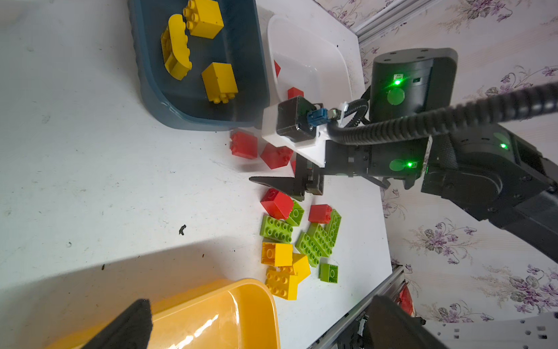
### I'm trying to figure out if the red brick @ 244,145 or the spot at 104,197 is closer to the camera. Which?
The closer one is the spot at 104,197.

### I'm trying to figure out if the spot at 526,339 or the spot at 18,78 is closer to the camera. Which?
The closer one is the spot at 18,78.

### I'm trying to figure out if the spot at 98,336 or the spot at 83,8 is closer to the camera. Which?
The closer one is the spot at 98,336.

### I'm trying to figure out if the spot at 291,62 or the spot at 406,175 is closer to the camera. Which?
The closer one is the spot at 406,175.

### Roughly how far is the red brick @ 244,145 from the spot at 406,175 in the actual scene?
Best guess: 22 centimeters.

### Please estimate how far the spot at 18,78 lies from the spot at 526,339.
Approximately 65 centimeters.

